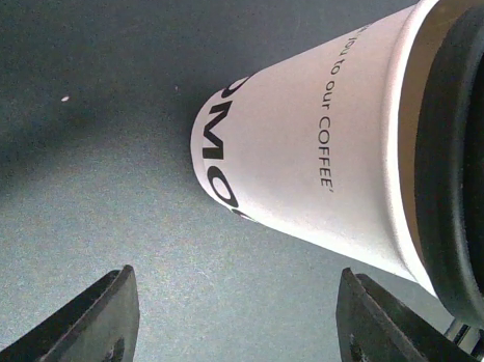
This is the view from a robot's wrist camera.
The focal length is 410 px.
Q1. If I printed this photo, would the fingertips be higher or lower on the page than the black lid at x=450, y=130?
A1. Lower.

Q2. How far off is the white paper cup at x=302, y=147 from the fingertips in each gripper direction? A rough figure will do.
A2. Right by 2 cm, up by 2 cm, forward by 3 cm.

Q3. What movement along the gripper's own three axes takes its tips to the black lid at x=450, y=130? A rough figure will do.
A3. Right by 4 cm, up by 4 cm, forward by 1 cm.

